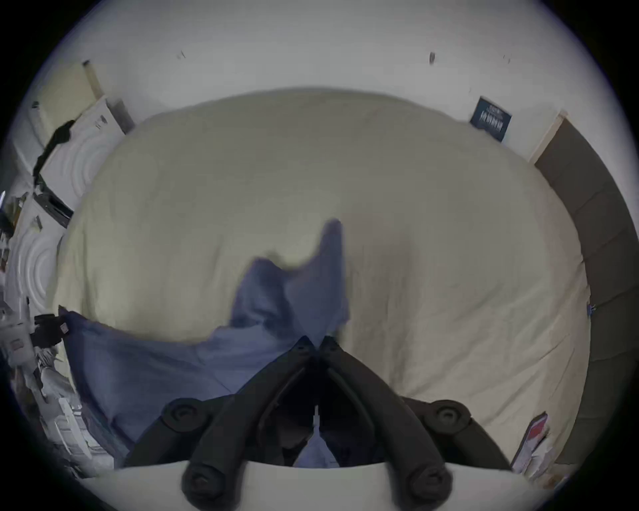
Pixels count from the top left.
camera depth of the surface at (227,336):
17.7cm
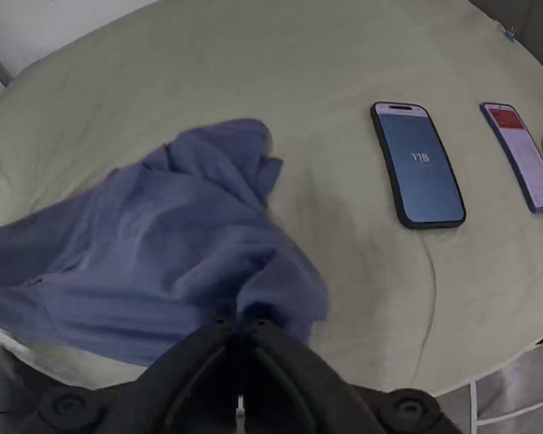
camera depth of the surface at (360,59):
28.4cm
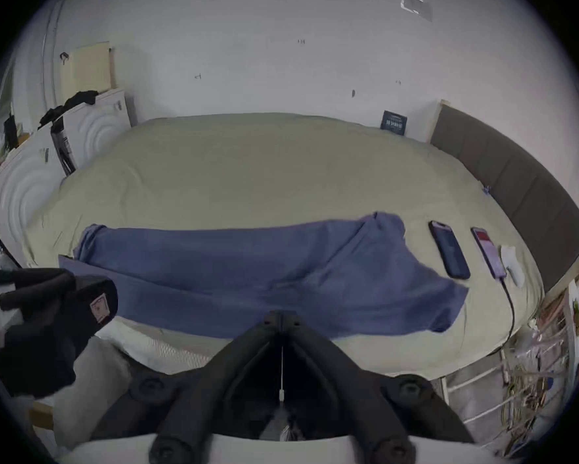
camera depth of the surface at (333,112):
96.7cm
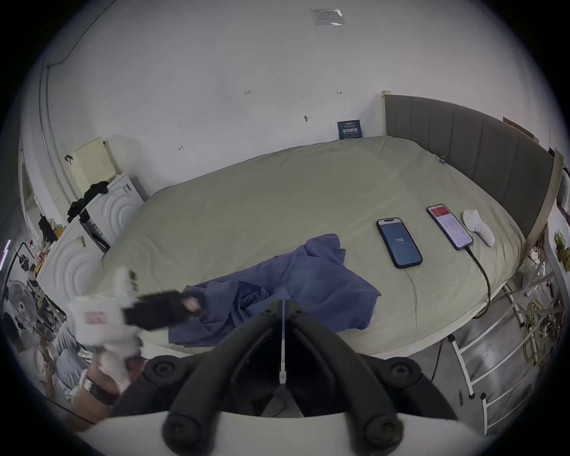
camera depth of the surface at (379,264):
31.5cm
